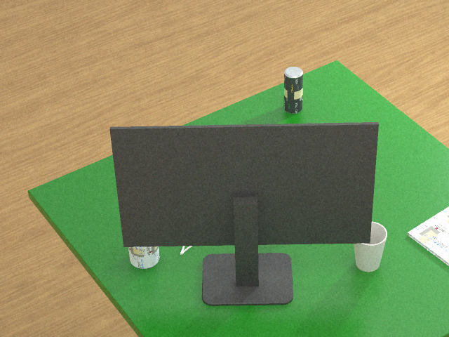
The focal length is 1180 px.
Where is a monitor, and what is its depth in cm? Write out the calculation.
Pixel: (245, 196)
Edges: (120, 217), (372, 212)
Apparent size = √((372 − 120)² + (217 − 212)²) = 252 px
Real size ≈ 58.4 cm
Depth = focal length × real size ÷ apparent size = 1180 × 58.4 ÷ 252 = 273.5 cm
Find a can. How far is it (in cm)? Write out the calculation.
Pixel: (293, 90)
Edges: (284, 90), (302, 90)
Apparent size = 302 − 284 = 18 px
Real size ≈ 5.1 cm
Depth = focal length × real size ÷ apparent size = 1180 × 5.1 ÷ 18 = 334.3 cm
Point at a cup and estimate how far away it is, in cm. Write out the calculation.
Pixel: (371, 250)
Edges: (362, 270), (375, 221)
Apparent size = √((375 − 362)² + (270 − 221)²) = 51 px
Real size ≈ 12.4 cm
Depth = focal length × real size ÷ apparent size = 1180 × 12.4 ÷ 51 = 286.9 cm
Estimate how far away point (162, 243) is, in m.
2.806
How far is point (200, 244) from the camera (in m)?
2.809
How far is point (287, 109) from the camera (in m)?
3.372
